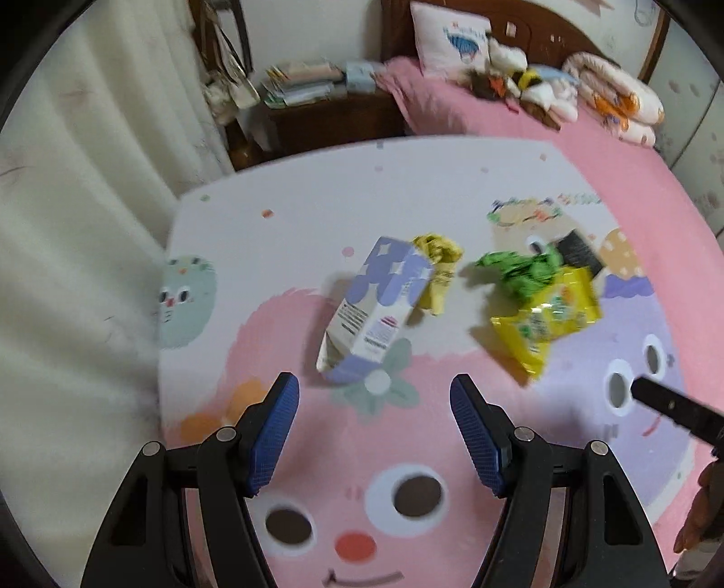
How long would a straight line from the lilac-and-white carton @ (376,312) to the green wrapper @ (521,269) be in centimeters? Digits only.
15.5

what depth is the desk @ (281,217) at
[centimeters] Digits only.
30.8

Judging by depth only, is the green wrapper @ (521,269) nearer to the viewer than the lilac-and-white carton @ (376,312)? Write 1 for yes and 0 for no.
0

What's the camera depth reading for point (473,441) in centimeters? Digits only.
8.7

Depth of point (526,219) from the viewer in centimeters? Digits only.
31.6

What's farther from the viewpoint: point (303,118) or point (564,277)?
point (303,118)

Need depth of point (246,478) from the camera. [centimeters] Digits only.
6.4

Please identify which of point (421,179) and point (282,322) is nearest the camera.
point (282,322)

